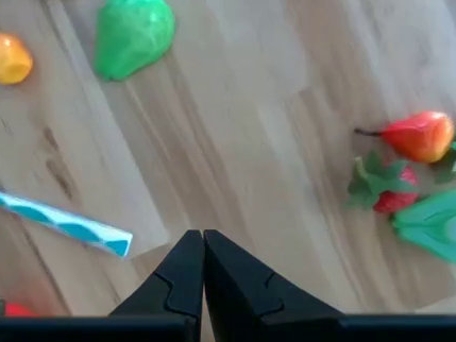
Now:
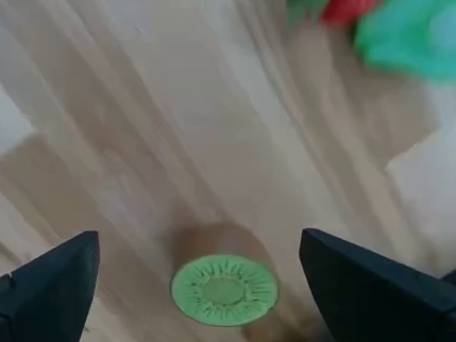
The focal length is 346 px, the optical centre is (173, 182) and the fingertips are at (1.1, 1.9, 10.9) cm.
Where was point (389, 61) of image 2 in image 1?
[416, 241]
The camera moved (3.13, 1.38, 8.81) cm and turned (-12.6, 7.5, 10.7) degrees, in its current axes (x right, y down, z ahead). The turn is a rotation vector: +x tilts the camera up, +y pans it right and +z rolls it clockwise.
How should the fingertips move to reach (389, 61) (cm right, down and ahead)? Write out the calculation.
Same point in image 1: (416, 241)
Lens distortion: small
Corrected for the turn = (416, 241) rotated by (12.6, -7.5, -10.7) degrees = (353, 125)
Shift in y = 125 − 61 = 64 px
Pixels from centre = 125 − 182 = -57 px
Depth = (focal length × move down − pixels from centre × move ahead) ÷ shift = (346 × 1.38 − (-57) × 8.81) ÷ 64 = (477.48 − (-502.17)) ÷ 64 = 979.65 ÷ 64 = 15.3 cm
Right of the camera ≈ 9.7 cm
Down from the camera ≈ -5.5 cm
Offset = (right, down, depth) − fingertips = (9.7, -5.5, 15.3) − (1.1, 1.9, 10.9) = (8.6, -7.4, 4.4) cm
Would the fingertips close on that exact spot? no
